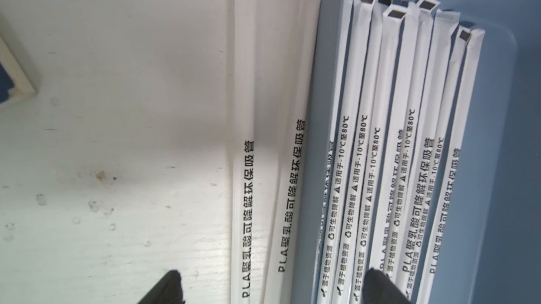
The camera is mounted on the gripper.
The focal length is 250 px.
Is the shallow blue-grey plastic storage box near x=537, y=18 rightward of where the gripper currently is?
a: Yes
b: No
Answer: a
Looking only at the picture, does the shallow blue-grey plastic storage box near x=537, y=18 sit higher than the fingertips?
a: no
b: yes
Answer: b
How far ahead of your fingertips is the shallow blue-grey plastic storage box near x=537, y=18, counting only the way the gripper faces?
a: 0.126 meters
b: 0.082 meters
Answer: a
